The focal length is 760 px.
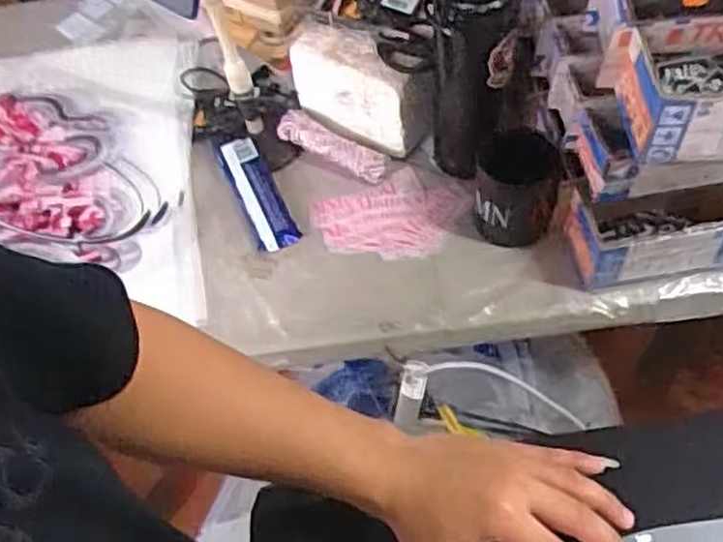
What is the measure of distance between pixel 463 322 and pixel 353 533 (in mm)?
292

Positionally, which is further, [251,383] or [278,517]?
[278,517]

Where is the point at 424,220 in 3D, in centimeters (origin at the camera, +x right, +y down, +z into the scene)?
(7.0, -5.6, 83.8)

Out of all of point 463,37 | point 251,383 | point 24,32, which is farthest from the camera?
point 24,32

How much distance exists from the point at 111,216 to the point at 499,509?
23.78 inches

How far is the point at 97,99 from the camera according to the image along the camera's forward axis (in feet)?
3.23

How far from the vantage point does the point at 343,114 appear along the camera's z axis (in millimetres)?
891

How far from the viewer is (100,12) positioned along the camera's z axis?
42.94 inches

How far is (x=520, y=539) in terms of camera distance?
1.521ft

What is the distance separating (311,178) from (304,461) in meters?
0.48

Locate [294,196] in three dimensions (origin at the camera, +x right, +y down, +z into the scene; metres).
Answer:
(-0.080, -0.089, 0.920)

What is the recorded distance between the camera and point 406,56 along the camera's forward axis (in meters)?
0.81

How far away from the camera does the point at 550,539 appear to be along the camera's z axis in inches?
18.64

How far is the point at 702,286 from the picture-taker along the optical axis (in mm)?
769

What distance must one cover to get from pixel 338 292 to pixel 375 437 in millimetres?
310

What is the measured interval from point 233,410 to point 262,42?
0.70m

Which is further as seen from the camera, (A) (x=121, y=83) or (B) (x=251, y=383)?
(A) (x=121, y=83)

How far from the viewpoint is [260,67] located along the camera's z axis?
0.97 m

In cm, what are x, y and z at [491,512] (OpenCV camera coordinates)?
(7.9, 14.7, 46.0)

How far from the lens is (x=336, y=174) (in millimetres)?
887

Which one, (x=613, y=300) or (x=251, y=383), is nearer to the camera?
(x=251, y=383)

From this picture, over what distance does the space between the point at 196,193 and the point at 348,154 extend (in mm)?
189

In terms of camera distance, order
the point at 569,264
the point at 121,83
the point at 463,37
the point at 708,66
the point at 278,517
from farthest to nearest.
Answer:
the point at 121,83 > the point at 569,264 > the point at 463,37 > the point at 708,66 > the point at 278,517
